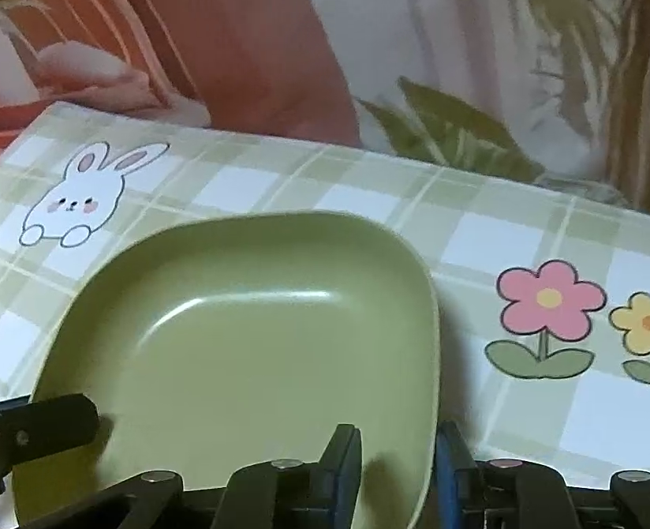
1. Depth of point 240,410 from the viewer in millimeters? Roughly is fine. Leave out the unit.
186
2. Say which is nearer to the lens: point 502,344 or point 8,316.
point 502,344
3. For point 547,13 and point 220,508, how much farther from the camera is the first in millimeters? Roughly is fine. Leave out the unit.
138
4. whether point 150,215 is farther from the viewer than point 182,519
yes
